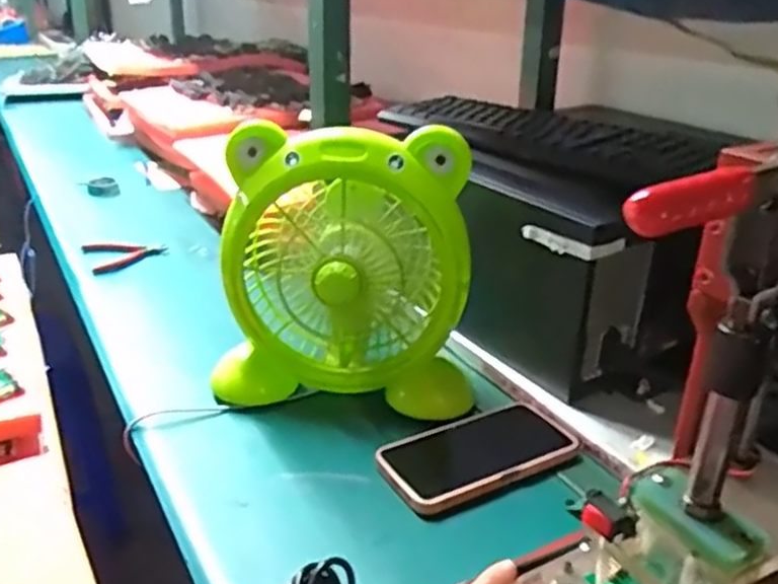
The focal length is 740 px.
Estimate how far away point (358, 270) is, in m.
0.67
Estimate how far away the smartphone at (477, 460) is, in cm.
64.7
